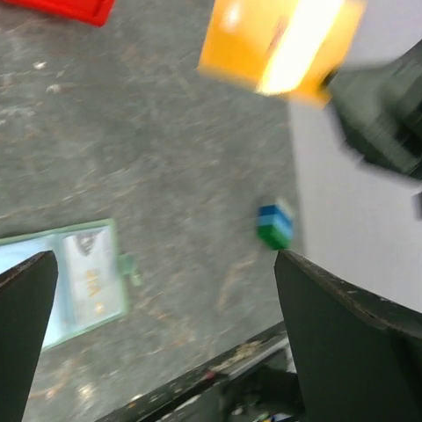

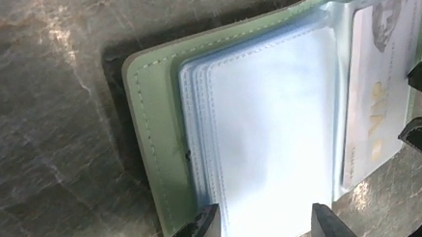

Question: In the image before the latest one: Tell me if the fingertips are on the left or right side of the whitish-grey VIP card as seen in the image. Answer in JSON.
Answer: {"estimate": "right"}

